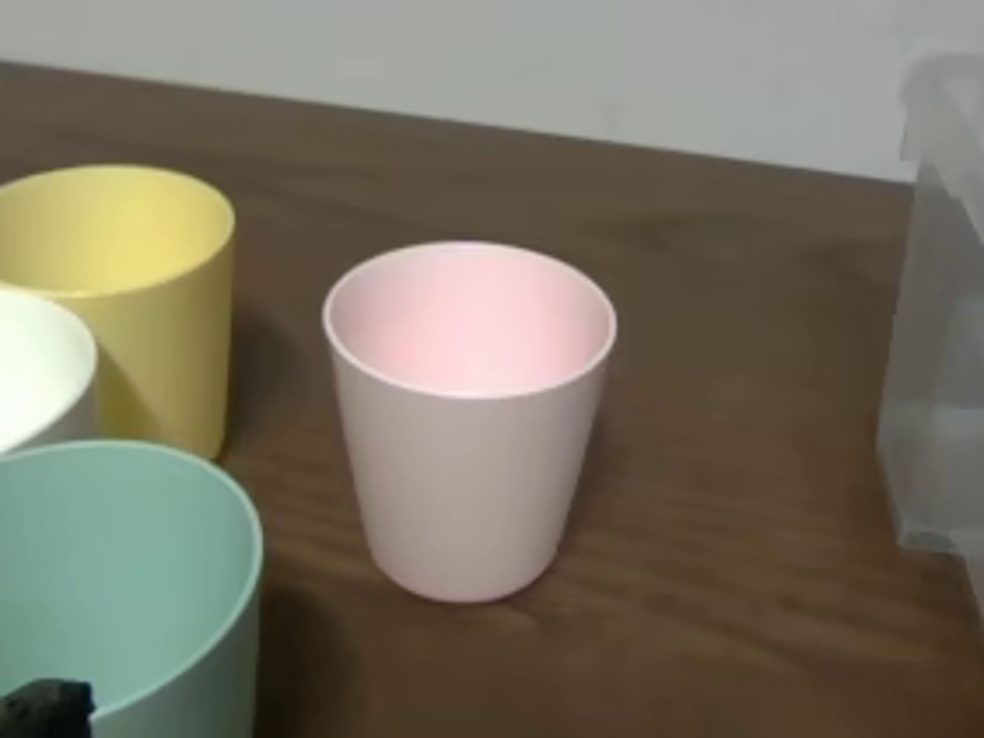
Query: Filling the blank in 'the green cup @ 64,568 is to the ___ of the pink cup @ 467,327', which word makes it false, right or left?
Result: right
Query: If a tool sweeps the green cup @ 64,568 rightward in the camera image, does the green cup @ 64,568 get closer to the pink cup @ 467,327?
Result: yes
